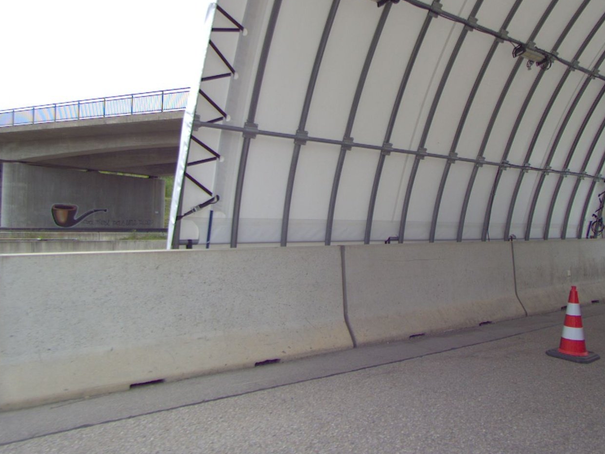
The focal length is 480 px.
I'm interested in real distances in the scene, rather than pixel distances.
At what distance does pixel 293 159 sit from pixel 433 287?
2.57 meters

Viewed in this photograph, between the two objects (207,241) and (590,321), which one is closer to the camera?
(207,241)

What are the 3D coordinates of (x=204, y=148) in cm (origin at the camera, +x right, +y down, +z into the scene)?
(-107, -82, 522)

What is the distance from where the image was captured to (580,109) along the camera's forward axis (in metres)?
8.87

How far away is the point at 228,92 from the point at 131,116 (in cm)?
2539

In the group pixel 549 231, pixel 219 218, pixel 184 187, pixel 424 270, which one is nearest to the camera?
pixel 184 187

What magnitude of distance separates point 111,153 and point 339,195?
3766cm

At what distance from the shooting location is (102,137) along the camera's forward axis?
3280cm

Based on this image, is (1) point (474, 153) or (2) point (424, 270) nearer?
(2) point (424, 270)

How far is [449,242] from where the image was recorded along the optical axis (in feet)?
22.4

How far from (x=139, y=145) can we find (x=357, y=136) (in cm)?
2742

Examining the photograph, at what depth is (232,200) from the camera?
5569mm

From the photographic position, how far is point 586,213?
10.5 meters

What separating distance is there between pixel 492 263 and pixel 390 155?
233 cm

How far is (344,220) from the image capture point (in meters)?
6.67

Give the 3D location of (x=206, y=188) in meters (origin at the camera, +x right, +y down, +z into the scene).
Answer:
(-1.06, -0.40, 5.29)

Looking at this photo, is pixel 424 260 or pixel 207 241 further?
pixel 424 260

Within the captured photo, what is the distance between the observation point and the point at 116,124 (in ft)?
97.8

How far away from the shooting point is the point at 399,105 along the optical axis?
6389 mm

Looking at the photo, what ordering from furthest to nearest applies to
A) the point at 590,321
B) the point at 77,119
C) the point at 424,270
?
the point at 77,119
the point at 590,321
the point at 424,270

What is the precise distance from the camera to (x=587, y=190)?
33.8ft

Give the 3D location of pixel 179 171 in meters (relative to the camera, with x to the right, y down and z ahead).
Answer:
(-1.26, -0.55, 4.93)

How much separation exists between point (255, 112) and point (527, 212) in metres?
6.32
